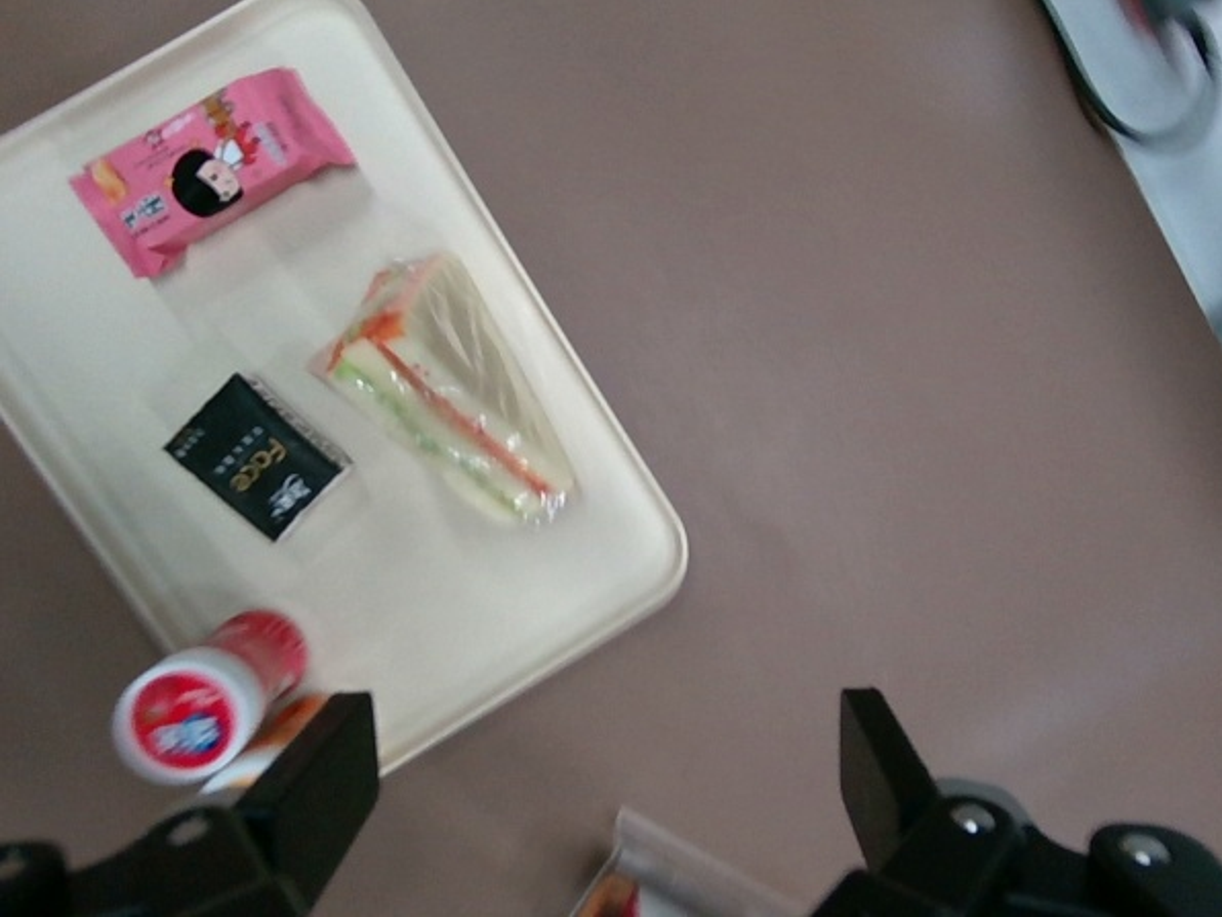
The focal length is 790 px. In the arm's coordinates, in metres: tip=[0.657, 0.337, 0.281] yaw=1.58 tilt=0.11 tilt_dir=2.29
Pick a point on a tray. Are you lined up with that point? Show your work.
Tray: pixel (421, 595)
Spot straight below the gripper: (607, 495)
Error right in the image: about -0.102 m
Error up in the image: about -0.052 m
Image right, in the arm's axes = (cos(yaw), sin(yaw)) = (cos(1.58), sin(1.58)) = (-0.009, 1.000)
Image up, in the arm's axes = (-sin(yaw), cos(yaw)) = (-1.000, -0.009)
Move = error right * image right + error up * image up = -0.102 * (-0.009, 1.000) + (-0.052) * (-1.000, -0.009) = (0.053, -0.102) m
New position = tip + move = (0.657, 0.337) + (0.053, -0.102) = (0.710, 0.235) m
Length of the move = sqrt(0.053^2 + (-0.102)^2) = 0.115 m
Lined up (within 0.02 m)? 0.115 >= 0.02, so no
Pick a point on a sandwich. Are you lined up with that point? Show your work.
Sandwich: pixel (445, 419)
Spot straight below the gripper: (607, 495)
Error right in the image: about -0.072 m
Error up in the image: about 0.048 m
Image right, in the arm's axes = (cos(yaw), sin(yaw)) = (cos(1.58), sin(1.58)) = (-0.009, 1.000)
Image up, in the arm's axes = (-sin(yaw), cos(yaw)) = (-1.000, -0.009)
Move = error right * image right + error up * image up = -0.072 * (-0.009, 1.000) + 0.048 * (-1.000, -0.009) = (-0.047, -0.072) m
New position = tip + move = (0.657, 0.337) + (-0.047, -0.072) = (0.610, 0.265) m
Length of the move = sqrt((-0.047)^2 + (-0.072)^2) = 0.086 m
Lined up (within 0.02 m)? 0.086 >= 0.02, so no
